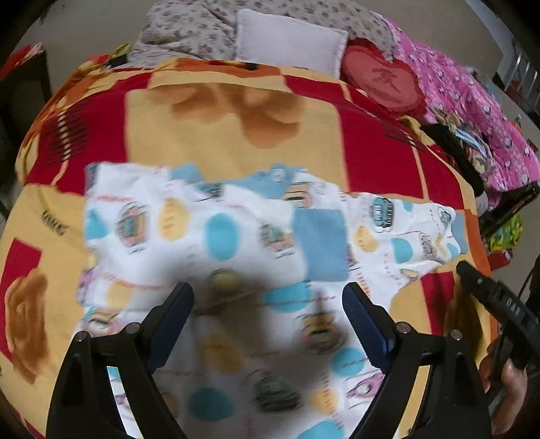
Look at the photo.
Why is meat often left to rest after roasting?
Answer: To keep its juices in
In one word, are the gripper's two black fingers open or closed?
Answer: Open
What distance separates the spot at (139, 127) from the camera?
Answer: 7.0 inches
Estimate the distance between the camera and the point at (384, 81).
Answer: 21.5 inches
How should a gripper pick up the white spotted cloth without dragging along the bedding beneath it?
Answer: Pinch only the top layer
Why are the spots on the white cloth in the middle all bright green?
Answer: The spots aren't all bright green; many are light blue, and others are tan or grey.
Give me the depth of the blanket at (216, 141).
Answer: 7.6 inches
